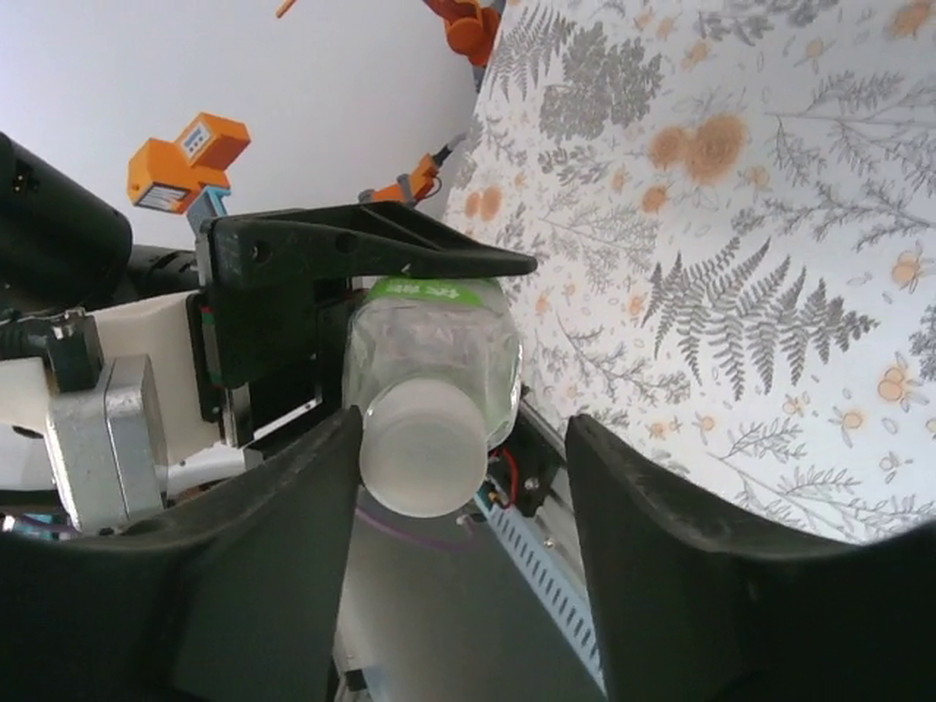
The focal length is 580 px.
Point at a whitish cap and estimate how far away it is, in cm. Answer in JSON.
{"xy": [424, 446], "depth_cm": 13.8}
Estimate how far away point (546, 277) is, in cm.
54.0
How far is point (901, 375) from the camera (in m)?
0.286
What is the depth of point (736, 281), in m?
0.370
